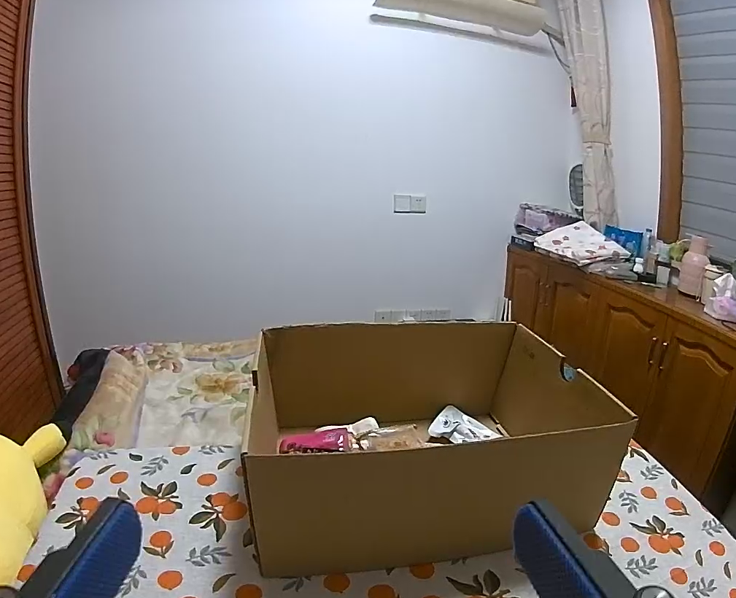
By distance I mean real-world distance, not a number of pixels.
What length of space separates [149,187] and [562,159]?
2.19 m

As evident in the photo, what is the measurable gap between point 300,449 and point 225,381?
2.881ft

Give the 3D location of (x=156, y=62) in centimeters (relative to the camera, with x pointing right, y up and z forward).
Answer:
(-94.5, 116.5, 174.0)

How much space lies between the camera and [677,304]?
136.2 centimetres

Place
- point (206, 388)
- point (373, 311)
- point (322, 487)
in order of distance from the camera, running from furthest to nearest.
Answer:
point (373, 311) > point (206, 388) > point (322, 487)

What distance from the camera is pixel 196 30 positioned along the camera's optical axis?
68.78 inches

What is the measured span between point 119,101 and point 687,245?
2.60 metres

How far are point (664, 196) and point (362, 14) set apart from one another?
1.64 meters

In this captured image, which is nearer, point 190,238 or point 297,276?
point 190,238

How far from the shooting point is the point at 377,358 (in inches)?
19.76

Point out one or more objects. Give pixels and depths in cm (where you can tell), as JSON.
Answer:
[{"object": "pink snack pack", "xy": [314, 443]}, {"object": "silver foil pack", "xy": [460, 426], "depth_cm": 48.3}, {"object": "open cardboard box", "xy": [435, 509], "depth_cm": 28.9}]

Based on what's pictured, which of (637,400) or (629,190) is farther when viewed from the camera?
(629,190)

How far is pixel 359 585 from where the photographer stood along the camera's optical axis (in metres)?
0.29

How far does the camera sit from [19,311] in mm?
916

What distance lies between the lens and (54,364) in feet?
3.55

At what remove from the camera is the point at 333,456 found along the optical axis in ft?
0.85

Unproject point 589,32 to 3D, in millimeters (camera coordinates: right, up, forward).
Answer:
(1138, 1405, 1792)

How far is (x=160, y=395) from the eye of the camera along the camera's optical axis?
1083 mm
